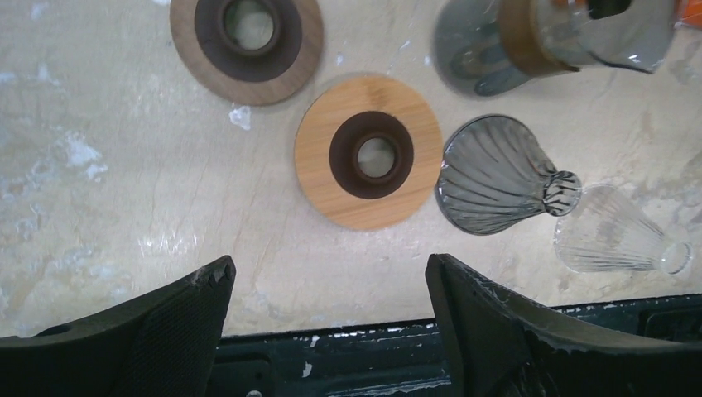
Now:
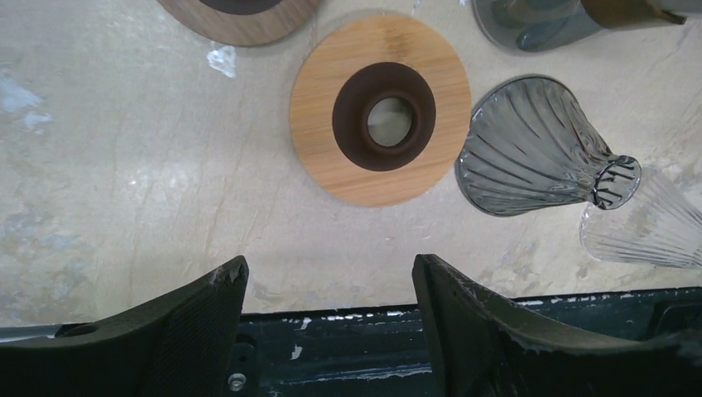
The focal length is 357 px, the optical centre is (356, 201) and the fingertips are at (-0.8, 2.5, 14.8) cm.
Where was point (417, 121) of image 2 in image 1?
[398, 156]
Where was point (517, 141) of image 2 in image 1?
[484, 168]
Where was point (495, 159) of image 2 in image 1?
[469, 184]
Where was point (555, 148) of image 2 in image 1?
[514, 171]
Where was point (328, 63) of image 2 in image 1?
[323, 114]
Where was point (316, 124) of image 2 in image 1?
[316, 162]
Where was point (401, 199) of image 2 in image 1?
[392, 222]
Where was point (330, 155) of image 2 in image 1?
[329, 187]
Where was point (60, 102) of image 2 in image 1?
[115, 155]
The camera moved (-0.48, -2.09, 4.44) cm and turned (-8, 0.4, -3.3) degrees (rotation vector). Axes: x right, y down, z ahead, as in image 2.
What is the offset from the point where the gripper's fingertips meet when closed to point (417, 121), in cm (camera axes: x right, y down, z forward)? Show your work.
Same point in image 1: (398, 156)
Lens distortion: small
With the camera's turn undone = (398, 156) rotated by (8, -0.4, 3.3) degrees = (401, 107)
Parallax in x = 401 - 417 = -16 px
Pixels from centre = 401 - 356 = 45 px
Depth = (focal length · move right - pixels from centre · move ahead) / parallax = (357 · (-0.48) - 45 · 4.44) / (-16) = (-171.36 - 199.8) / (-16) = -371.16 / (-16) = 23.2 cm
Right of the camera = (x - centre x) · depth / focal length = (417 - 356) · 23.2 / 357 = 4.0 cm
Down from the camera = (y - centre y) · depth / focal length = (121 - 201) · 23.2 / 357 = -5.2 cm
From the fingertips = (right, down, depth) - fingertips = (4.0, -5.2, 23.2) - (-0.8, 2.5, 14.8) = (4.8, -7.7, 8.4) cm
Between the fingers? no
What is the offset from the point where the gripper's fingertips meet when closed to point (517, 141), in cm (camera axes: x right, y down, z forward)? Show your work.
Same point in image 1: (484, 168)
Lens distortion: small
With the camera's turn undone = (484, 168) rotated by (8, -0.4, 3.3) degrees = (487, 125)
Parallax in x = 487 - 517 = -30 px
Pixels from centre = 487 - 356 = 131 px
Depth = (focal length · move right - pixels from centre · move ahead) / parallax = (357 · (-0.48) - 131 · 4.44) / (-30) = (-171.36 - 581.64) / (-30) = -753 / (-30) = 25.1 cm
Right of the camera = (x - centre x) · depth / focal length = (517 - 356) · 25.1 / 357 = 11.3 cm
Down from the camera = (y - centre y) · depth / focal length = (141 - 201) · 25.1 / 357 = -4.2 cm
From the fingertips = (right, down, depth) - fingertips = (11.3, -4.2, 25.1) - (-0.8, 2.5, 14.8) = (12.1, -6.7, 10.3) cm
Between the fingers? no
